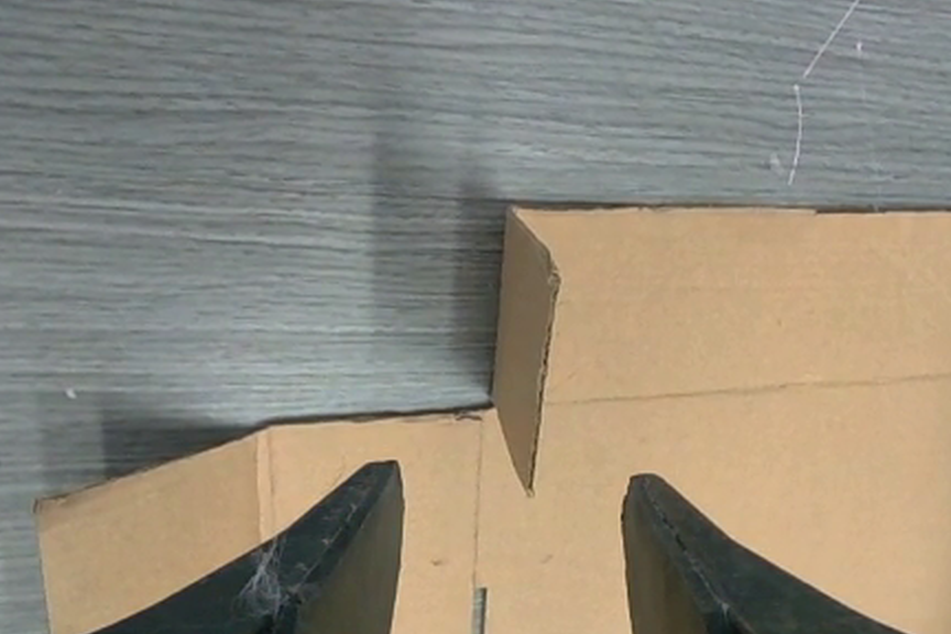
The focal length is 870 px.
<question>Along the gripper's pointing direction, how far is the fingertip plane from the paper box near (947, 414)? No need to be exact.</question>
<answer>Around 11 centimetres forward.</answer>
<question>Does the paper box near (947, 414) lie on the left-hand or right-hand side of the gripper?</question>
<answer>I'm going with right.</answer>
